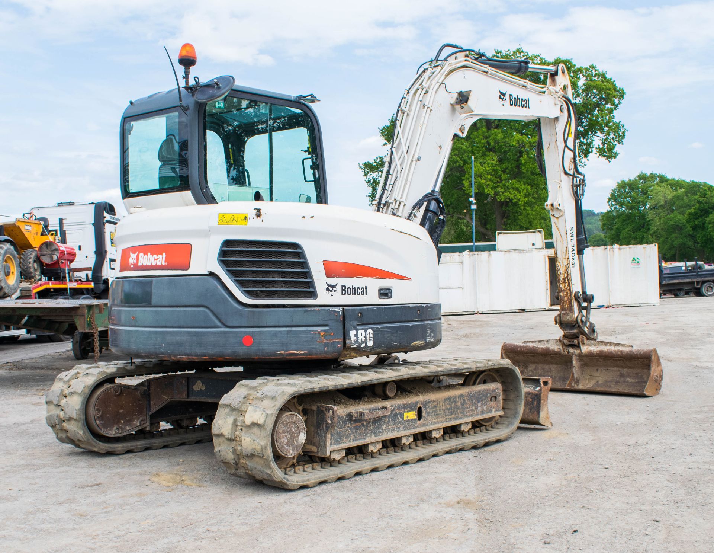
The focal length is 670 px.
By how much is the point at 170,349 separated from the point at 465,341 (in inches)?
432

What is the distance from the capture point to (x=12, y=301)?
34.1 feet

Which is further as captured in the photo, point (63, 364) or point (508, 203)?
point (508, 203)

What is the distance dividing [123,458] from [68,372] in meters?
0.95

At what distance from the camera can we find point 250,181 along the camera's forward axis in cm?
538

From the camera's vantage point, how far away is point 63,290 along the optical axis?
56.0ft

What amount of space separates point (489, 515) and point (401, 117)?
14.7ft

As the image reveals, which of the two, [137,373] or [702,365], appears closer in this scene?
[137,373]

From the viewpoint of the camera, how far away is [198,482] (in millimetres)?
4844

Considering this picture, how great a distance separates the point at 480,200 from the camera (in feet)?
136

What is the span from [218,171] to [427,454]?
2.81 meters

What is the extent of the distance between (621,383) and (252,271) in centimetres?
543

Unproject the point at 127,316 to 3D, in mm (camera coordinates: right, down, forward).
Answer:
(-1764, 311, 5125)

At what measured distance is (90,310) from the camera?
9.88 metres

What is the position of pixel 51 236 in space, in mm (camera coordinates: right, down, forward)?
(-8104, -1062, 17688)

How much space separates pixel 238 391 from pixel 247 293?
692 mm

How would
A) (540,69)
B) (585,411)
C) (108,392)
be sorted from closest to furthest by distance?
(108,392), (585,411), (540,69)

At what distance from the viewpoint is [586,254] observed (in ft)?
83.0

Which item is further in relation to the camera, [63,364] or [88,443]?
[63,364]

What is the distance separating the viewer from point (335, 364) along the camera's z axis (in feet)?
19.4

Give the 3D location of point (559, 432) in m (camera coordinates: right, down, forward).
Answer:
(1.90, 1.47, 6.25)

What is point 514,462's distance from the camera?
5246 mm

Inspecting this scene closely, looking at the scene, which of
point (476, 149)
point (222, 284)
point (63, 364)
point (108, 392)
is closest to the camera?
point (222, 284)
